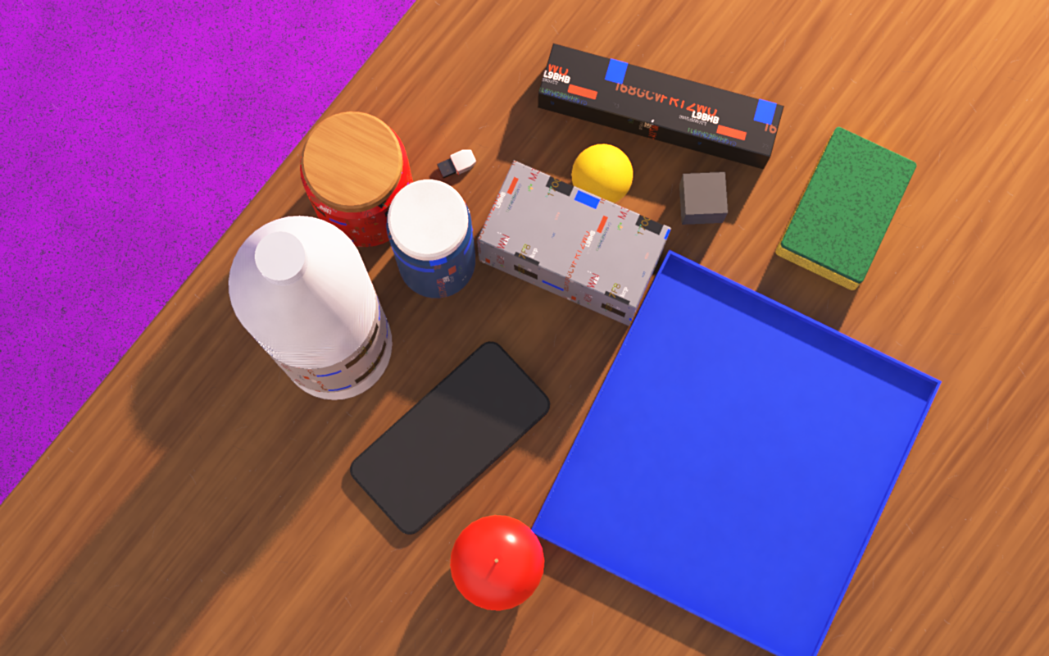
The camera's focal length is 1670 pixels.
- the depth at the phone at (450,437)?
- approx. 128 cm
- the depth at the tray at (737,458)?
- approx. 129 cm
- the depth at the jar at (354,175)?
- approx. 121 cm
